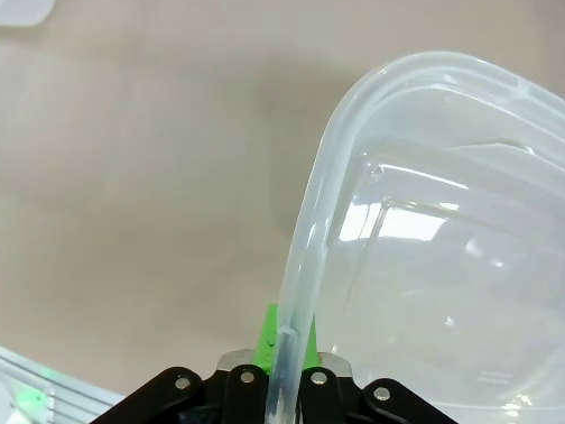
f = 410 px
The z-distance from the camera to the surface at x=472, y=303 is 27.5 cm.
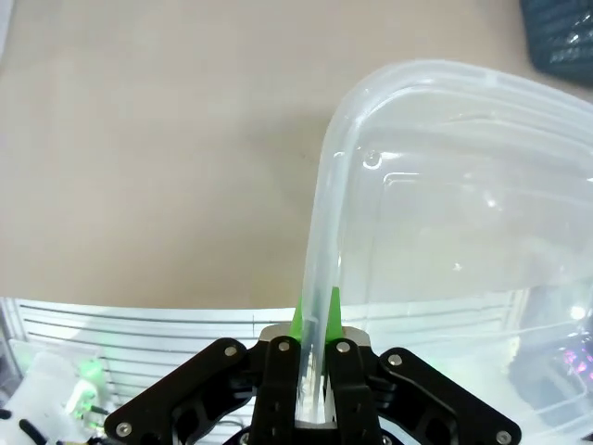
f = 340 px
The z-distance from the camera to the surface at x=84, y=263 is 32.2 cm.
